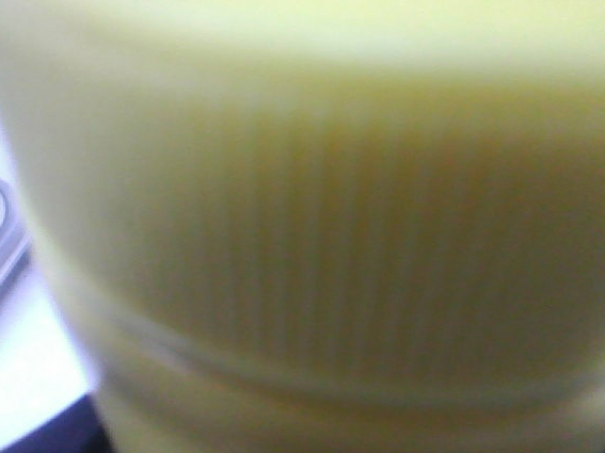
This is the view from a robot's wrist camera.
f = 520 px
The depth at the spot at <161, 397> is 12.5cm.
The segment joining the spot at <109, 172> and the spot at <143, 46> has a length of 5.2cm.
The distance of the spot at <157, 258> from the spot at <425, 48> is about 12.8cm.
